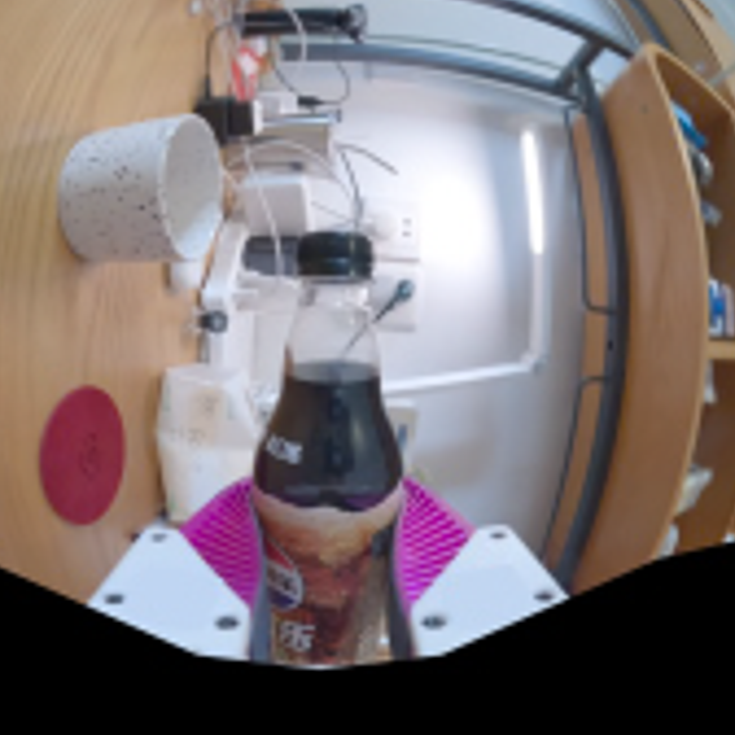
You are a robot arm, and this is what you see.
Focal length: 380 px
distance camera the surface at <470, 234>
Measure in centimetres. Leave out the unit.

51.9

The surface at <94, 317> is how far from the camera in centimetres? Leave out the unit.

18.6

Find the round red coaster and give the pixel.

<80, 448>

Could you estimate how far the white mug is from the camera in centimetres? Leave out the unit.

13.2

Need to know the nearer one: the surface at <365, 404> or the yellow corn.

not visible

